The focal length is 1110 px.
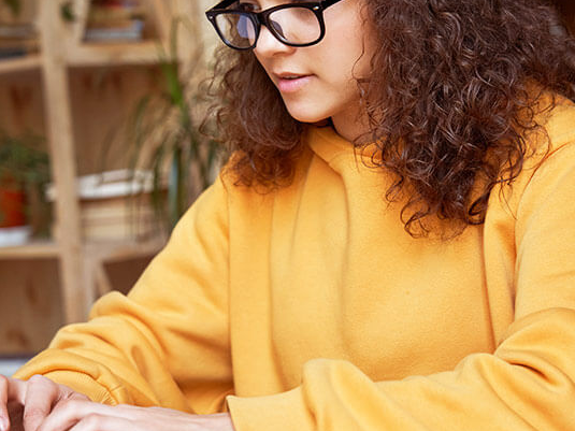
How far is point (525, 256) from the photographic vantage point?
3.44ft

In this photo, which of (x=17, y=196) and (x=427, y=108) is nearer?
(x=427, y=108)

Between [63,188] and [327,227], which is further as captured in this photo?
[63,188]

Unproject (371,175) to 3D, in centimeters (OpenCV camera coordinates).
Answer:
(10, -5, 129)

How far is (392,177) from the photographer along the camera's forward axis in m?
1.27

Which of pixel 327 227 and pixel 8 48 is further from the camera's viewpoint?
pixel 8 48

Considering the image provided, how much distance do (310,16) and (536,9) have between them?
0.91 ft

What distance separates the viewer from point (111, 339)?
1317mm

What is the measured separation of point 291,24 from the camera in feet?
3.93

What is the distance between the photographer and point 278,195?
4.65 feet

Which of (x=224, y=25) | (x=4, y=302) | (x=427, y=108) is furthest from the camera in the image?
(x=4, y=302)

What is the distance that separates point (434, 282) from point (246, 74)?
0.41 meters

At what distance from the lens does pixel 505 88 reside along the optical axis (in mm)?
1184

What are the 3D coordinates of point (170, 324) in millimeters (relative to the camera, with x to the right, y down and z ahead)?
(-146, 135, 1380)

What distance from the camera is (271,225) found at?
4.64 feet

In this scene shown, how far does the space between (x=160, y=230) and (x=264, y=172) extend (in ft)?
4.82

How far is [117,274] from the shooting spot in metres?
2.82

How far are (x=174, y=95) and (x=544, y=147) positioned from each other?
1.57 metres

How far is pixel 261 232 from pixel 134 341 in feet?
0.71

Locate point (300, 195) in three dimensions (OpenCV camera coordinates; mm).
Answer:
(16, -26, 1397)

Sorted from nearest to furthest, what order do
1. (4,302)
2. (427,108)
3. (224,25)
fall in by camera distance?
(427,108) < (224,25) < (4,302)

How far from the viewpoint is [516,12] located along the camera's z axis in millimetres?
1246

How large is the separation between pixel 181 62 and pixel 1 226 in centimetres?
66
